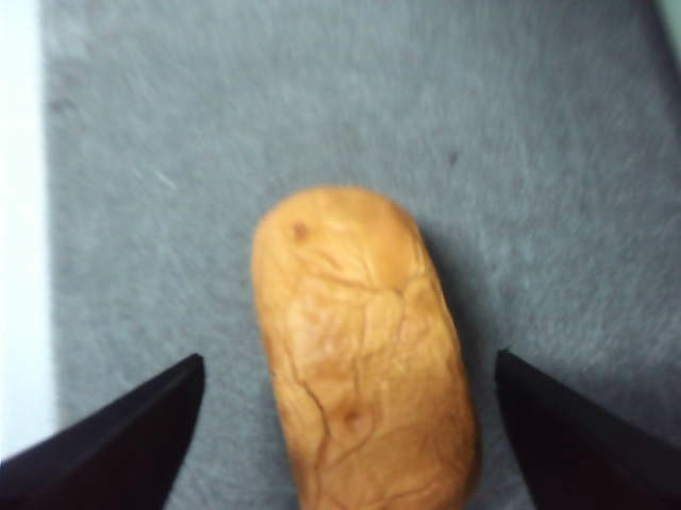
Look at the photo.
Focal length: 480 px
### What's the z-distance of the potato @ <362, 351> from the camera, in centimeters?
Close to 10.6 centimeters.

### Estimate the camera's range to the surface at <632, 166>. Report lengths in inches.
It's roughly 6.2 inches from the lens.

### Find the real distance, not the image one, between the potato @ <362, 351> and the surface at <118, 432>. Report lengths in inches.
Roughly 1.9 inches.

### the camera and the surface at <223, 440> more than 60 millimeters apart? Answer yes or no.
yes

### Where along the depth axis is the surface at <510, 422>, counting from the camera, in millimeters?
About 112 millimeters.

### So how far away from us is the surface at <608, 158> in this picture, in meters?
0.158 meters or so.

